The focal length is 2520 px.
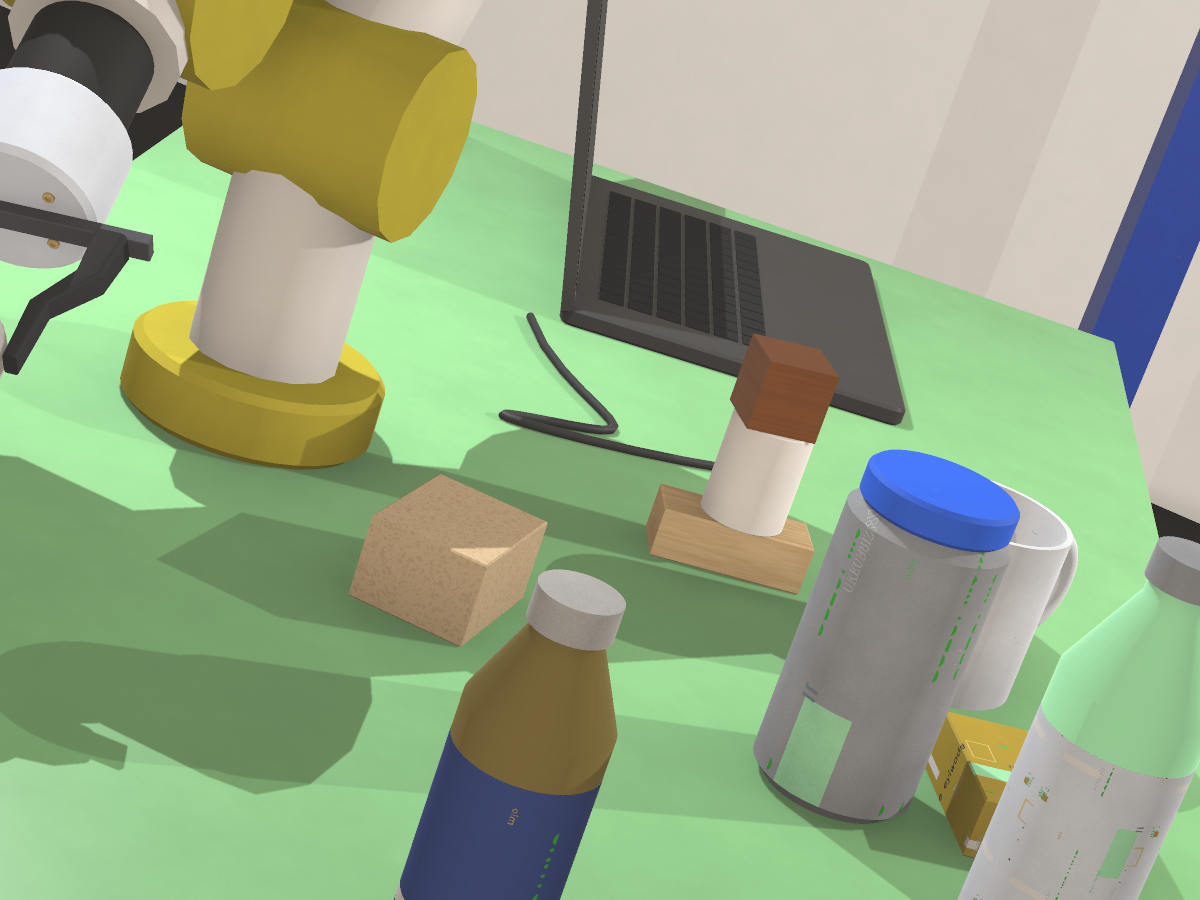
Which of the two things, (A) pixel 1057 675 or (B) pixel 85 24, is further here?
(B) pixel 85 24

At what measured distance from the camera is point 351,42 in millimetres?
1163

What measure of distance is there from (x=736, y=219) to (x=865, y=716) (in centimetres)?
92.7

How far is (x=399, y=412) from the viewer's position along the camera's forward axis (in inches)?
52.34

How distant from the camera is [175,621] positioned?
40.78 inches

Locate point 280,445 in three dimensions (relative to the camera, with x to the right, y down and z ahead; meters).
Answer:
(-0.153, -0.002, 1.203)

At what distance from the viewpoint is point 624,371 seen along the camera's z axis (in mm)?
1505

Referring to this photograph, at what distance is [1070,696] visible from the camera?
922 mm

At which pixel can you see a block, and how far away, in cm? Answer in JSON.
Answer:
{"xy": [725, 546], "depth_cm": 125.6}

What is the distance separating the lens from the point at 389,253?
1.573 metres

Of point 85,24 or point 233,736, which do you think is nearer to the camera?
point 233,736

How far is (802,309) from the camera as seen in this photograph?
5.580 ft

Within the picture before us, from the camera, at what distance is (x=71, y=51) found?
1.017 m

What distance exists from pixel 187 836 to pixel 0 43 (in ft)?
13.912

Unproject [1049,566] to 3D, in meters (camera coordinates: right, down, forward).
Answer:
(0.212, 0.055, 1.185)

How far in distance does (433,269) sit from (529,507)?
1.127 feet

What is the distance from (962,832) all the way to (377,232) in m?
0.389

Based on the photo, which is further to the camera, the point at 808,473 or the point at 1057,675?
the point at 808,473

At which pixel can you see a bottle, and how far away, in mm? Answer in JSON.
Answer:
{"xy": [523, 755], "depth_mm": 805}
